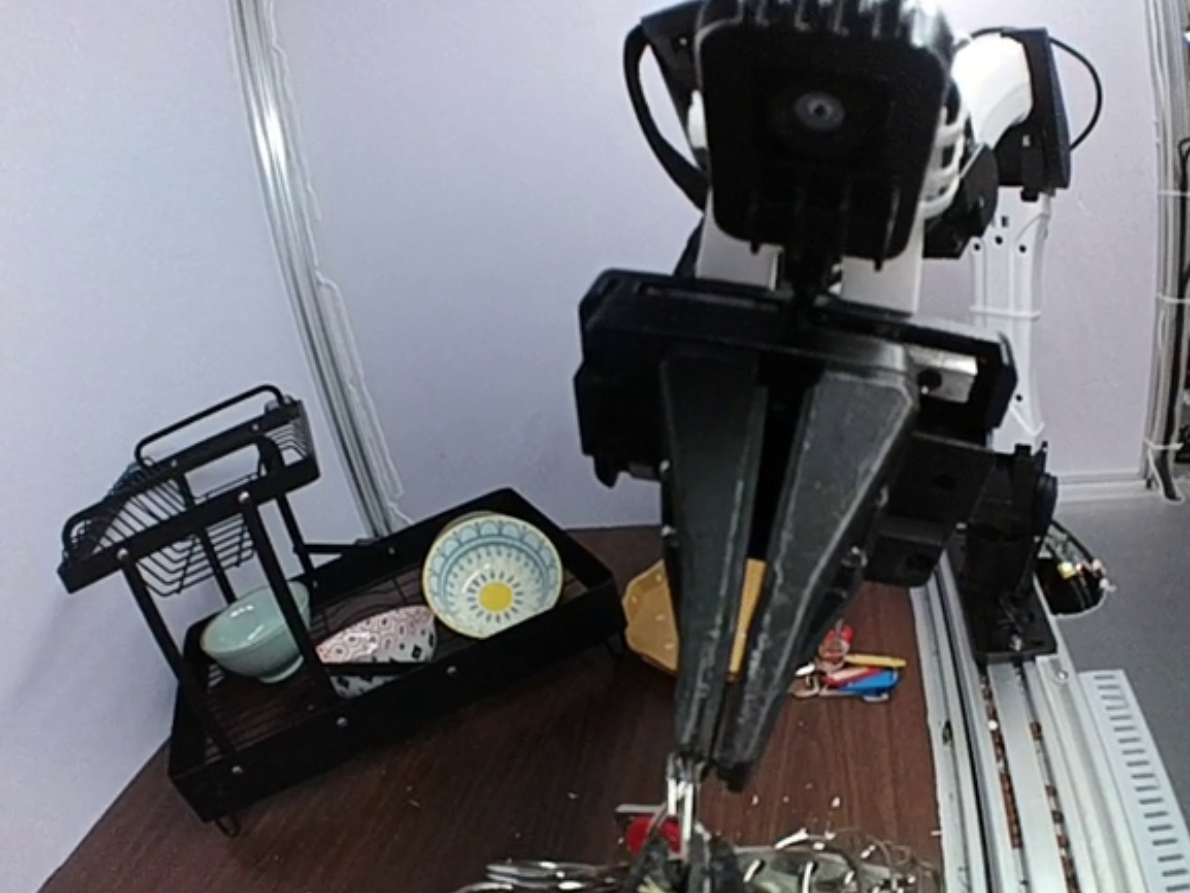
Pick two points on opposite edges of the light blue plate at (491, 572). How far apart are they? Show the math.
Actual size ≈ 12.1 cm
Edge pixels: (428, 598), (551, 545)
Size in pixels = sqrt((551 - 428)^2 + (598 - 545)^2) = 134 px
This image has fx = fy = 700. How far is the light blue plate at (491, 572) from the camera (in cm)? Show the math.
Depth = focal length * actual size / size in pixels = 700 * 12.1 / 134 = 63.2 cm
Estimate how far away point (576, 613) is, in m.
0.55
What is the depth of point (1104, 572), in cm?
56.1
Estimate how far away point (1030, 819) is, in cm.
36.6
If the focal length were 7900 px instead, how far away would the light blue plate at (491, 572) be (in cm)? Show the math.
Depth = focal length * actual size / size in pixels = 7900 * 12.1 / 134 = 713.4 cm
